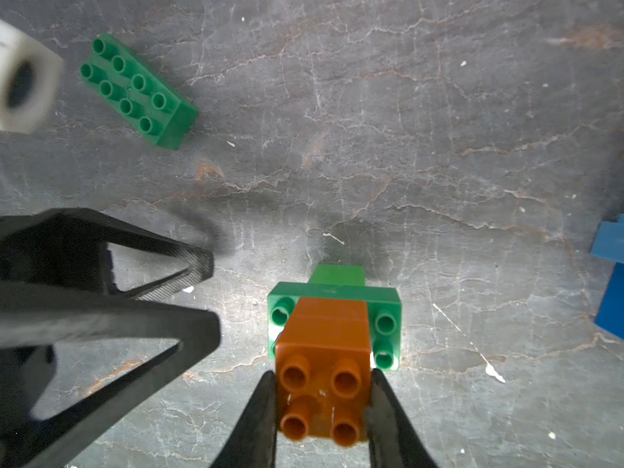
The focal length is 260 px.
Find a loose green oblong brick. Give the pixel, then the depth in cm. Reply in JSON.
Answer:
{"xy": [138, 91], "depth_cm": 16.2}

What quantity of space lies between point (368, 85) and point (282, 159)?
6.9 centimetres

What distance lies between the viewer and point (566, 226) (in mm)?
150

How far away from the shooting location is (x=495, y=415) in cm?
17.3

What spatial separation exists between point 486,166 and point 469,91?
0.043m

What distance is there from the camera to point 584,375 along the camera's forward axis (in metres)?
0.160

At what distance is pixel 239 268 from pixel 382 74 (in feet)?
0.499

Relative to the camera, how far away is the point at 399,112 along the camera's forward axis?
158mm

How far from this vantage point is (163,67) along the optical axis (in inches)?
7.12

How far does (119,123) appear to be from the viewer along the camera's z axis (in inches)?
7.56

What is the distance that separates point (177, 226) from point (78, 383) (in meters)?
0.164

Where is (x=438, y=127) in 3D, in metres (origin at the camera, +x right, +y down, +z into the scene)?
(0.077, -0.060, 0.155)

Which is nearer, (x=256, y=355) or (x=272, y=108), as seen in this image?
(x=272, y=108)

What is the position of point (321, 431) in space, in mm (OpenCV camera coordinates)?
(3, 59, 84)

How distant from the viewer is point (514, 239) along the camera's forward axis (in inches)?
6.16

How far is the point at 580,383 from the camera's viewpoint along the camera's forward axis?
161 millimetres

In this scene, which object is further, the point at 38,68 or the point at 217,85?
the point at 217,85
